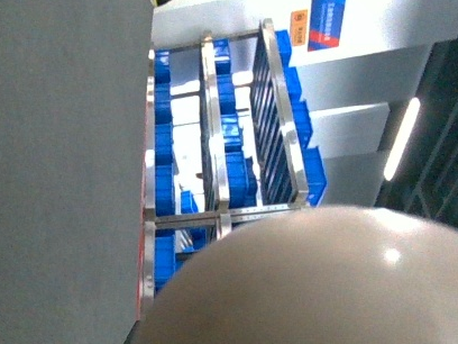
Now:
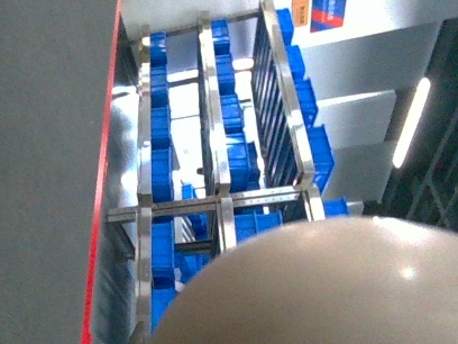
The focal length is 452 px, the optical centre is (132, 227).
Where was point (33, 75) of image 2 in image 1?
[99, 202]
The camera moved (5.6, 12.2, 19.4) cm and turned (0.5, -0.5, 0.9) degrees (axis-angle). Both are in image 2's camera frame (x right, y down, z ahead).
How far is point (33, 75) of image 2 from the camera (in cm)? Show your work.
Same point in image 1: (99, 202)
Lens distortion: small
Without the rotation = (99, 202) rotated by (-0.5, 0.5, -0.9) degrees = (103, 206)
Disparity in y = 206 − 75 = 131 px
Pixels from centre = 206 − 227 = -21 px
Depth = (focal length × move down − pixels from centre × move ahead) / disparity = (452 × 12.2 − (-21) × 19.4) / 131 = (5514.4 − (-407.4)) / 131 = 5921.8 / 131 = 45.2 cm
